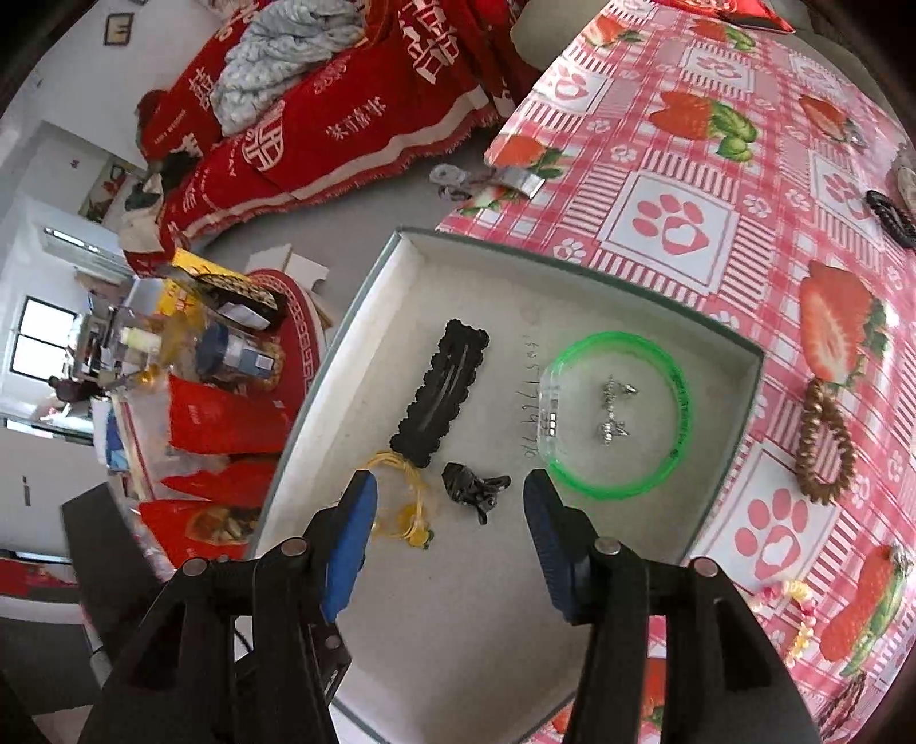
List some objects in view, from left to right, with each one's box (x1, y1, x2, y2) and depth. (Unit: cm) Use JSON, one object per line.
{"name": "red plastic packet", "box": [139, 500, 260, 568], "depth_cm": 40.3}
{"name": "red plastic packet", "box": [161, 459, 277, 508], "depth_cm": 40.4}
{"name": "red plastic packet", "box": [169, 375, 291, 454], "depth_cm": 41.7}
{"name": "white box", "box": [255, 229, 764, 744], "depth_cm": 16.0}
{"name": "yellow hair tie", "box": [364, 450, 434, 549], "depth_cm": 17.7}
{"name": "green bracelet", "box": [547, 332, 692, 500], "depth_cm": 14.7}
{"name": "silver earring", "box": [599, 417, 629, 445], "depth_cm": 15.0}
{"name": "silver earring", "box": [602, 377, 638, 410], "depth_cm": 15.3}

